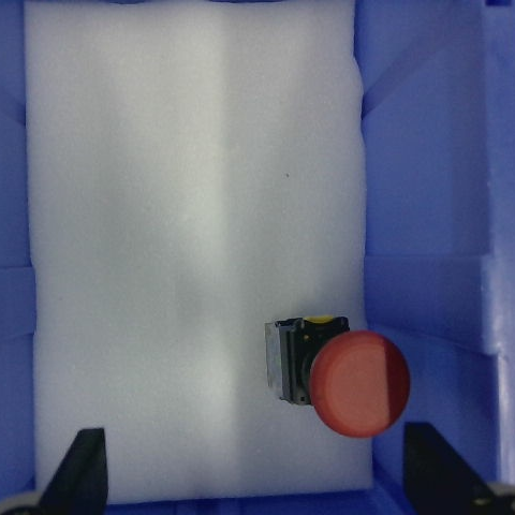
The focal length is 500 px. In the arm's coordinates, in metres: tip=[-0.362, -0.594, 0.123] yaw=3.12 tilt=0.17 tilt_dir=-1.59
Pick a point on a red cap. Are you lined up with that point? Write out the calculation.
Red cap: at (358, 374)
Spot straight below the gripper: (239, 384)
Offset right in the image ≈ 0.042 m
Offset up in the image ≈ 0.017 m
Image right, in the arm's axes = (cos(yaw), sin(yaw)) = (cos(3.12), sin(3.12)) = (-1.000, 0.022)
Image up, in the arm's axes = (-sin(yaw), cos(yaw)) = (-0.022, -1.000)
Move = offset right × image right + offset up × image up = 0.042 × (-1.000, 0.022) + 0.017 × (-0.022, -1.000) = (-0.042, -0.016) m
Target = tip + move = (-0.362, -0.594) + (-0.042, -0.016) = (-0.404, -0.610) m
Distance to move = √((-0.042)² + (-0.016)²) = 0.045 m
Lined up (within 0.02 m)? 0.045 ≥ 0.02, so no
